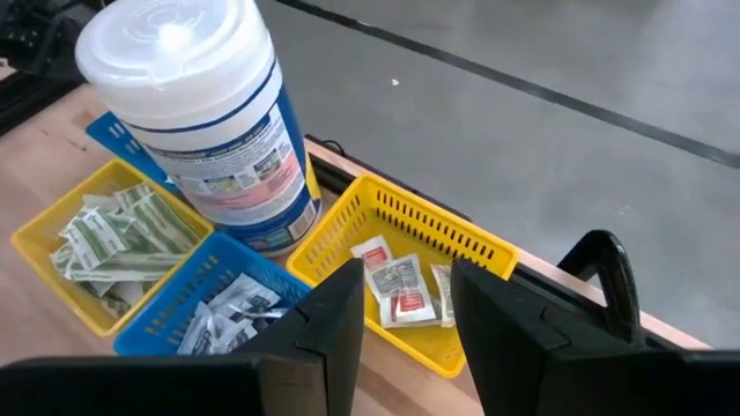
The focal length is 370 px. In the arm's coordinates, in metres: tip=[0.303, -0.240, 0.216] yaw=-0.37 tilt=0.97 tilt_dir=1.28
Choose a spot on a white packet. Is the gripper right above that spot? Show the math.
White packet: pixel (441, 270)
Spot straight below the gripper: (420, 391)
Offset right in the image ≈ 0.024 m
Offset up in the image ≈ 0.096 m
Image right, in the arm's axes = (cos(yaw), sin(yaw)) = (cos(-0.37), sin(-0.37)) = (0.932, -0.362)
Image up, in the arm's axes = (-sin(yaw), cos(yaw)) = (0.362, 0.932)
Move = offset right × image right + offset up × image up = 0.024 × (0.932, -0.362) + 0.096 × (0.362, 0.932) = (0.057, 0.081) m
New position = tip + move = (0.303, -0.240) + (0.057, 0.081) = (0.360, -0.159) m
Distance to move = √(0.057² + 0.081²) = 0.099 m
Lined up (within 0.02 m)? 0.099 ≥ 0.02, so no
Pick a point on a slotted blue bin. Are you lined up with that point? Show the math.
Slotted blue bin: pixel (224, 259)
Spot straight below the gripper: (420, 391)
Offset right in the image ≈ -0.165 m
Offset up in the image ≈ 0.101 m
Image right, in the arm's axes = (cos(yaw), sin(yaw)) = (cos(-0.37), sin(-0.37)) = (0.932, -0.362)
Image up, in the arm's axes = (-sin(yaw), cos(yaw)) = (0.362, 0.932)
Move = offset right × image right + offset up × image up = -0.165 × (0.932, -0.362) + 0.101 × (0.362, 0.932) = (-0.117, 0.154) m
New position = tip + move = (0.303, -0.240) + (-0.117, 0.154) = (0.186, -0.086) m
Distance to move = √((-0.117)² + 0.154²) = 0.193 m
Lined up (within 0.02 m)? 0.193 ≥ 0.02, so no
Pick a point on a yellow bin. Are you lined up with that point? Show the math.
Yellow bin: pixel (37, 242)
Spot straight below the gripper: (420, 391)
Offset right in the image ≈ -0.340 m
Offset up in the image ≈ 0.116 m
Image right, in the arm's axes = (cos(yaw), sin(yaw)) = (cos(-0.37), sin(-0.37)) = (0.932, -0.362)
Image up, in the arm's axes = (-sin(yaw), cos(yaw)) = (0.362, 0.932)
Move = offset right × image right + offset up × image up = -0.340 × (0.932, -0.362) + 0.116 × (0.362, 0.932) = (-0.275, 0.231) m
New position = tip + move = (0.303, -0.240) + (-0.275, 0.231) = (0.028, -0.009) m
Distance to move = √((-0.275)² + 0.231²) = 0.359 m
Lined up (within 0.02 m)? 0.359 ≥ 0.02, so no
